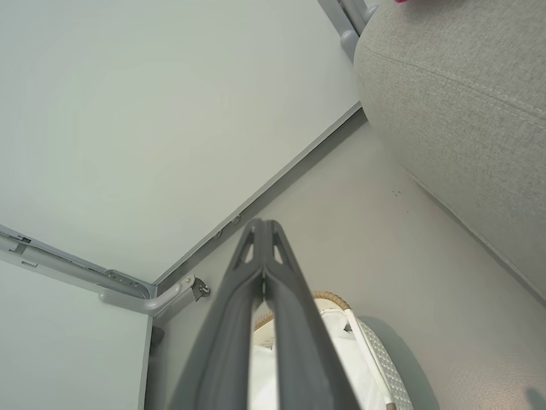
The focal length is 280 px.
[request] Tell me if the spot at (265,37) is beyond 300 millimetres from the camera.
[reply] yes
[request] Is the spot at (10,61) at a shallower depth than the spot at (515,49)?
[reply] no
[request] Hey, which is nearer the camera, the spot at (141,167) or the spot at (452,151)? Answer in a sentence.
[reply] Checking the spot at (141,167) against the spot at (452,151), the one with less depth is the spot at (452,151).
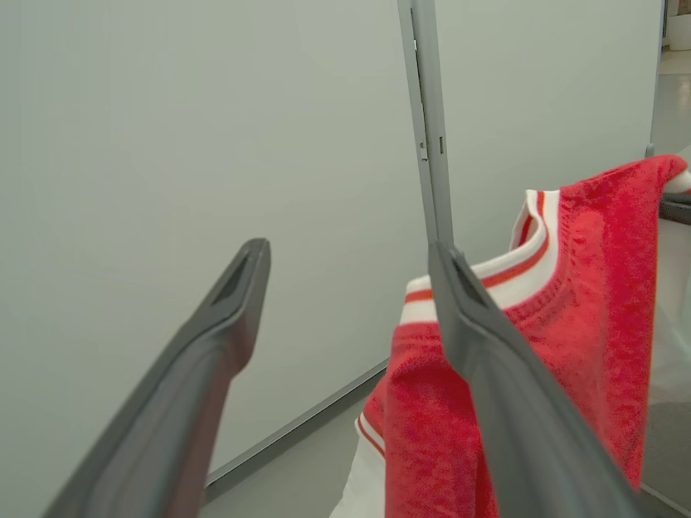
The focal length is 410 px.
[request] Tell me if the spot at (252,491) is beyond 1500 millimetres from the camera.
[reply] no
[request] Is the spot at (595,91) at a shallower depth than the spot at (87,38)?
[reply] no
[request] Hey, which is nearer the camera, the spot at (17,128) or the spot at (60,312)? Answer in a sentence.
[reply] Checking the spot at (17,128) against the spot at (60,312), the one with less depth is the spot at (17,128).
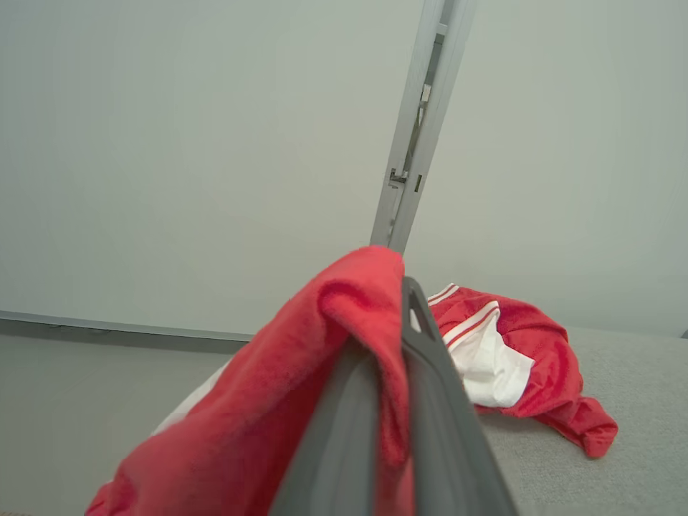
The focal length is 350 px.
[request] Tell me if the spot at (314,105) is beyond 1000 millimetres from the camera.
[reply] no
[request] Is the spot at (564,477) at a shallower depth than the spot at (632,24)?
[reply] yes
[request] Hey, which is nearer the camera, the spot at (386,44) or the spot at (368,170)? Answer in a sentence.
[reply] Checking the spot at (386,44) against the spot at (368,170), the one with less depth is the spot at (386,44).
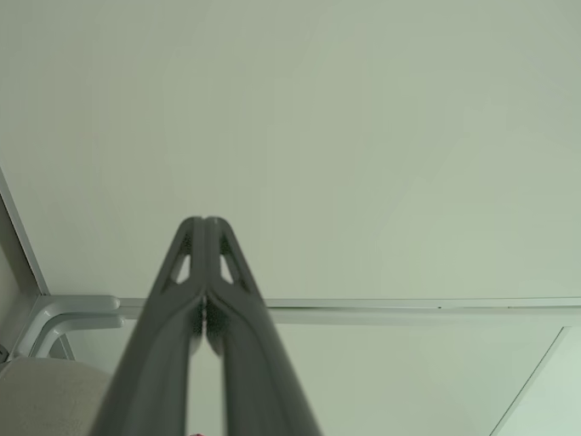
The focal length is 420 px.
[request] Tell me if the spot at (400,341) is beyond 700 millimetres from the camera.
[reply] yes
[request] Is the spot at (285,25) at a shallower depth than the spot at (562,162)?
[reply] yes
